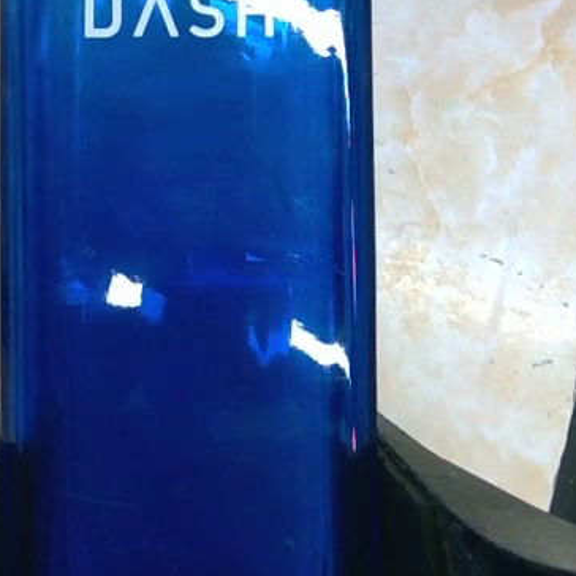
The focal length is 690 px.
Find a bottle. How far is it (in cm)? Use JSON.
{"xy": [187, 459], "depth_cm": 10.1}
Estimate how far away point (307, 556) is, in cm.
10.1
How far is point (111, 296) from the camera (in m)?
0.101
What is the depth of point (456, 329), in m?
0.196
